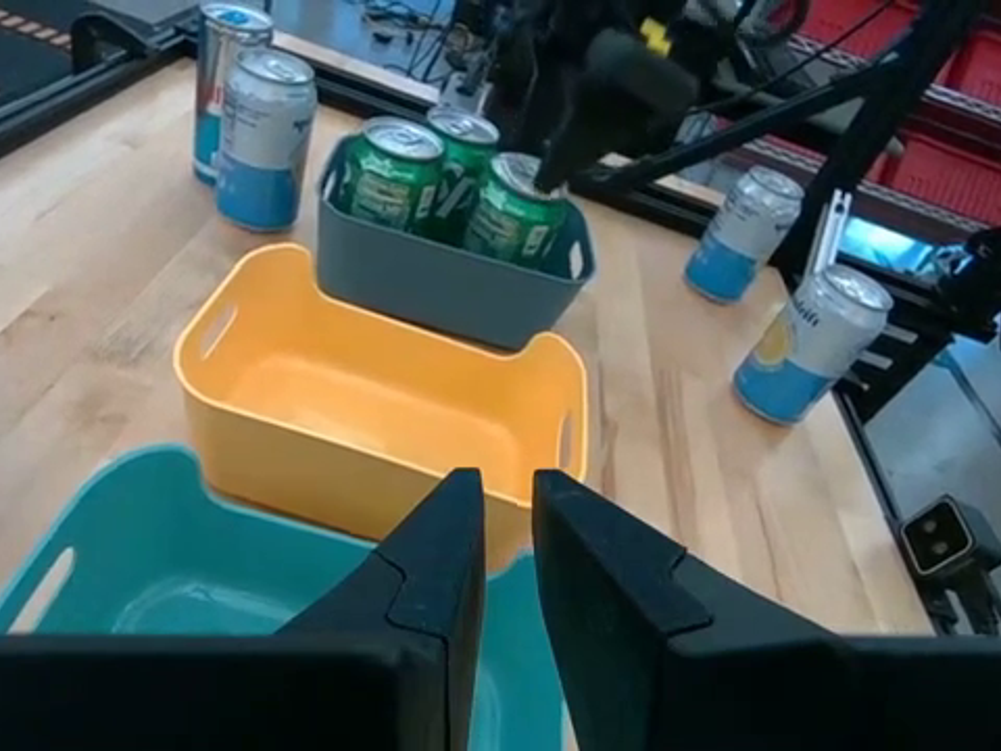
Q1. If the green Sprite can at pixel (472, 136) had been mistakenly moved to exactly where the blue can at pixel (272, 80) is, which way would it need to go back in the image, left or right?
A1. right

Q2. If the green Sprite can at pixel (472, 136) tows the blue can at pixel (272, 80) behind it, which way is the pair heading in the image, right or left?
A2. right

